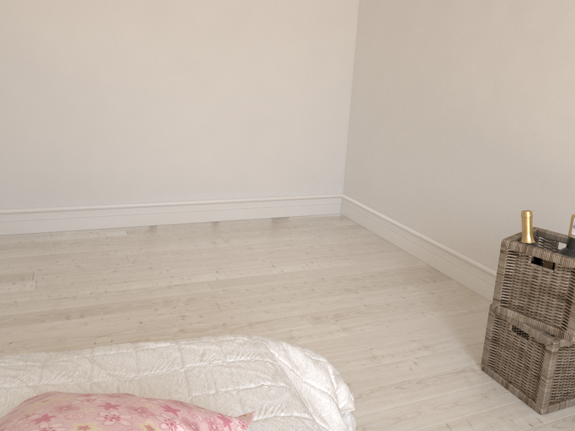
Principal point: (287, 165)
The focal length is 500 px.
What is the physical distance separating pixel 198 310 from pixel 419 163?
1.57 metres

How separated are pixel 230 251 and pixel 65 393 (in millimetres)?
2245

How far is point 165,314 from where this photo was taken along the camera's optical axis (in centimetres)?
215

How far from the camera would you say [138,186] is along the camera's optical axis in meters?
3.22

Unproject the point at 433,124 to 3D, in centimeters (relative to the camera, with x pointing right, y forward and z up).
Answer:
(84, 287, 24)

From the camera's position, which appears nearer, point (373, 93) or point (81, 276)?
point (81, 276)

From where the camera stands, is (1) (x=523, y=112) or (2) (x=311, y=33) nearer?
(1) (x=523, y=112)

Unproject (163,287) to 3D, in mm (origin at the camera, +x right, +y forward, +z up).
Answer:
(-602, 2399, -591)

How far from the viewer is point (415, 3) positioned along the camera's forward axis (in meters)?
3.00

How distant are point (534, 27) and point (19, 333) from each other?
2.52 metres

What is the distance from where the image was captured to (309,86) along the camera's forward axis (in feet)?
11.7

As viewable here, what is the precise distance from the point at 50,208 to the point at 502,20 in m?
2.74

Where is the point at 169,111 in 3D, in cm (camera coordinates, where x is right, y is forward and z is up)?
(-76, 321, 35)

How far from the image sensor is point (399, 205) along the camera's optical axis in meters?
3.18

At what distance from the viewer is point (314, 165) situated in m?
3.70

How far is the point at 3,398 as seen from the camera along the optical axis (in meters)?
0.80

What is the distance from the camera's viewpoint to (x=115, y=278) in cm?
246

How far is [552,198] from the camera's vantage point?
7.09ft

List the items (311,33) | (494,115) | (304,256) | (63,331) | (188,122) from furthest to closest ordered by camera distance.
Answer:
(311,33) > (188,122) > (304,256) > (494,115) > (63,331)

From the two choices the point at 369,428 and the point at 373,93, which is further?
the point at 373,93

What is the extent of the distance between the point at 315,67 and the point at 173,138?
3.70 ft

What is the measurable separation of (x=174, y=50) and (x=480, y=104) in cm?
186

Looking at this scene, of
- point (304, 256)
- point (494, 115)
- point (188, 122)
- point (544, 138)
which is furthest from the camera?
point (188, 122)
